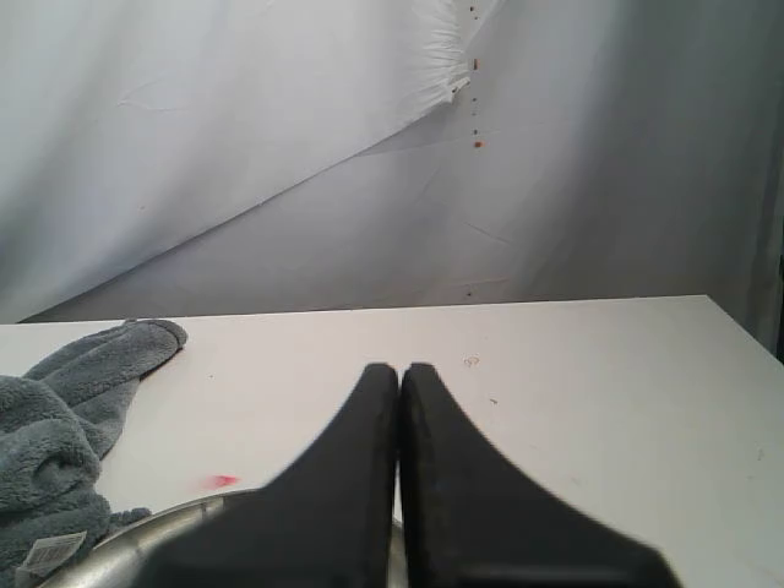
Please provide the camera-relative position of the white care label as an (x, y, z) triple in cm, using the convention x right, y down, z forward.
-19.6, 16.2, 35.0
